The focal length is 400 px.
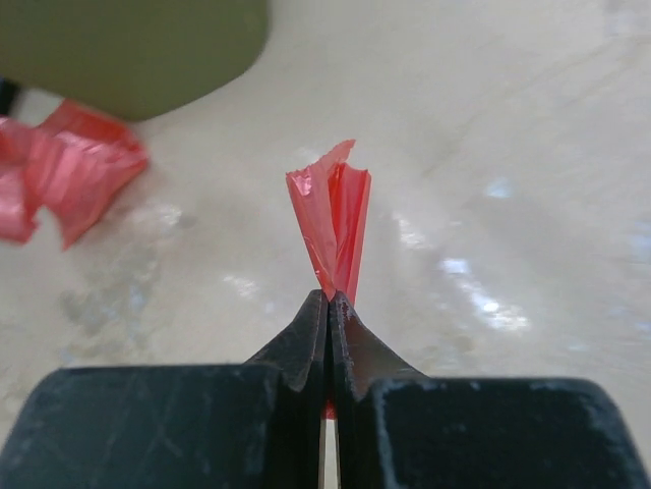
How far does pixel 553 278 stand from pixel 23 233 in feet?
1.532

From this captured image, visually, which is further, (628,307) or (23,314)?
(23,314)

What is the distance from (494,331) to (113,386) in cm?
31.8

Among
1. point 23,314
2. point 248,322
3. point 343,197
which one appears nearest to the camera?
point 343,197

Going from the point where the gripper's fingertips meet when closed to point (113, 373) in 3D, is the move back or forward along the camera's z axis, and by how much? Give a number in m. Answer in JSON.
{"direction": "back", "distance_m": 0.116}

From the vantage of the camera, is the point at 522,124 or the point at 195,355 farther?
the point at 195,355

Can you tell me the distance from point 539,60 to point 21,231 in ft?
1.565

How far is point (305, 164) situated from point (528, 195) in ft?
0.601

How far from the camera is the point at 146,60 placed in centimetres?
29.4

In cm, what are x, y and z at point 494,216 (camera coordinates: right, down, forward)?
(12.7, -2.7, 31.4)

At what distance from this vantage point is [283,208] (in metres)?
0.353

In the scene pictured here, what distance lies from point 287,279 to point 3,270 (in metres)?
0.318

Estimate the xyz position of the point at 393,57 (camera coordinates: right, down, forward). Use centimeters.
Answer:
(5.0, -16.2, 33.5)

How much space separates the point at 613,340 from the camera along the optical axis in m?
0.292

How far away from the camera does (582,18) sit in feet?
0.996

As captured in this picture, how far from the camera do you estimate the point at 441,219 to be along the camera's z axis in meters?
0.323

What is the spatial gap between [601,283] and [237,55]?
0.343 m

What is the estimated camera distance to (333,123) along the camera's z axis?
0.345m

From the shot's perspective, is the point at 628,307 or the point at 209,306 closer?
the point at 628,307

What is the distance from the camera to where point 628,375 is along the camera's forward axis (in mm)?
290

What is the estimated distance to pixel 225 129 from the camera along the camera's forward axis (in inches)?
14.47

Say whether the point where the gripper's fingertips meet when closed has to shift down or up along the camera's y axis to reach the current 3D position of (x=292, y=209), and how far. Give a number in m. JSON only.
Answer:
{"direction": "up", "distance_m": 0.054}

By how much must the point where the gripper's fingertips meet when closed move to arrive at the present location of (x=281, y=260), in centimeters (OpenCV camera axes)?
(-4.5, -1.0, 20.3)

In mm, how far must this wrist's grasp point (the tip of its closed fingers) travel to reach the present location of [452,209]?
203

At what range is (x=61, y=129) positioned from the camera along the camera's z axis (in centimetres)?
39.7

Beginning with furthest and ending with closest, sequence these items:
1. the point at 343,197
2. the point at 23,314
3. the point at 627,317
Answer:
the point at 23,314 → the point at 627,317 → the point at 343,197

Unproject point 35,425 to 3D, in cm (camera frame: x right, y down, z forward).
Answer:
(-2.3, 1.4, 3.1)
